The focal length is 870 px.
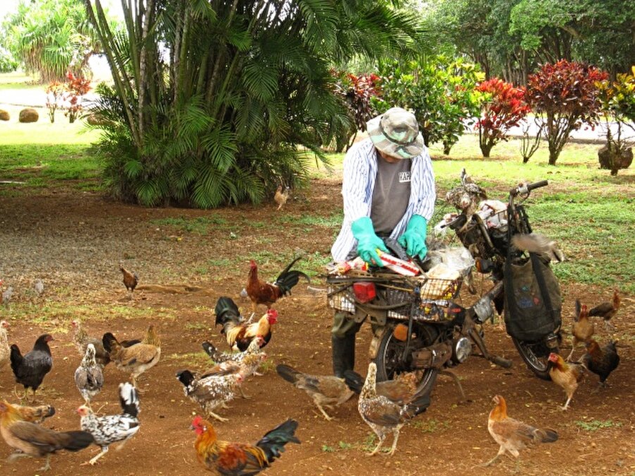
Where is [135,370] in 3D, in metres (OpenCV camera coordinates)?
(-1.39, 1.01, 6.66)

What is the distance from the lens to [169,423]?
595 centimetres

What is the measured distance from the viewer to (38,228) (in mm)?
13373

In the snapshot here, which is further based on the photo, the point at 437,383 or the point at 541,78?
the point at 541,78

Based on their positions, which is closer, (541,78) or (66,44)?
(541,78)

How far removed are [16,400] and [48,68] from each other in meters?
48.0

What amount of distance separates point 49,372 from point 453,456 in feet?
11.3

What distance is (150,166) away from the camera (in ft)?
49.1

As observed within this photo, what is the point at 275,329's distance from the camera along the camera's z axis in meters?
8.45

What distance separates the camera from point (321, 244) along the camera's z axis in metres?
12.6

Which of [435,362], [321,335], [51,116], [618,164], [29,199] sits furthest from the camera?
[51,116]

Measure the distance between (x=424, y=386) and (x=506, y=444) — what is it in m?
0.82

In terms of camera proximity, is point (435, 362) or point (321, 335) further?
point (321, 335)

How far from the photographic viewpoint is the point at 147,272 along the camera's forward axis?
1078cm

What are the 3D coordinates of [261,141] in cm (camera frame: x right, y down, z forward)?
(-100, -173, 1562)

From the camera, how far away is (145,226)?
1366cm

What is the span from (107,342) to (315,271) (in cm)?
431

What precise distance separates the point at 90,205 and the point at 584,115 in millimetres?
12121

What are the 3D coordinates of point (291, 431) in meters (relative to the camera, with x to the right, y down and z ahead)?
(-0.15, 1.11, 4.98)

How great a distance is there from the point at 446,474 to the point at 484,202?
260cm

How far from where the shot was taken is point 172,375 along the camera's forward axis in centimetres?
701

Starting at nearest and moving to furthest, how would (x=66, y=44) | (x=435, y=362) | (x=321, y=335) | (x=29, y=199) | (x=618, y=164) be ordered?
(x=435, y=362) < (x=321, y=335) < (x=29, y=199) < (x=618, y=164) < (x=66, y=44)

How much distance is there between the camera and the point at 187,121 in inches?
552
